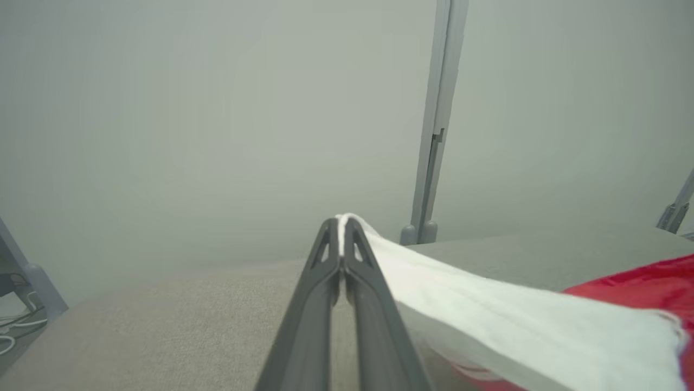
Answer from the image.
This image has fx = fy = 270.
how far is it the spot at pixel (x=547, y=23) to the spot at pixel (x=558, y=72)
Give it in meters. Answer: 0.120 meters
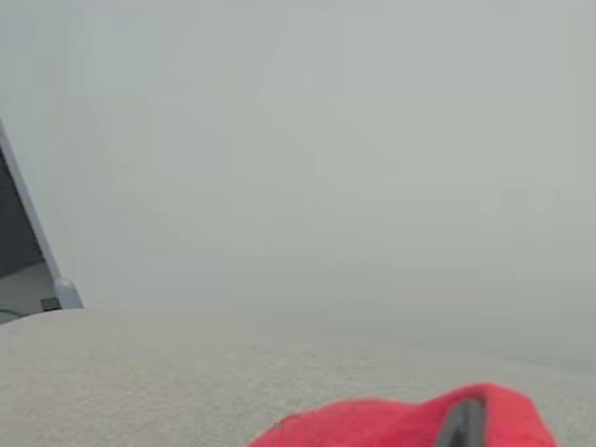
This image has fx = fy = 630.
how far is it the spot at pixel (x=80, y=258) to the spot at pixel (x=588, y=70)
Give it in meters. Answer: 0.879 meters
